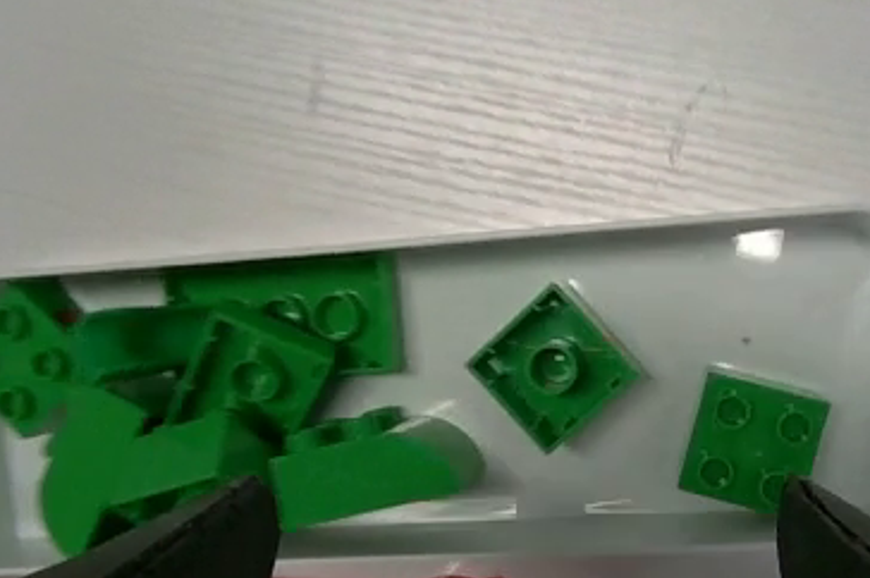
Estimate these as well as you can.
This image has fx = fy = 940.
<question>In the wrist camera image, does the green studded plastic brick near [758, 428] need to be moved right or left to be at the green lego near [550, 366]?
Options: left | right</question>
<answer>left</answer>
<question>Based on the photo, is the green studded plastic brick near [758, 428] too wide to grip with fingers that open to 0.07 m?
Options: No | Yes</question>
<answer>No</answer>
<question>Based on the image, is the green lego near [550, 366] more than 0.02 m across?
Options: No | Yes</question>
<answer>Yes</answer>
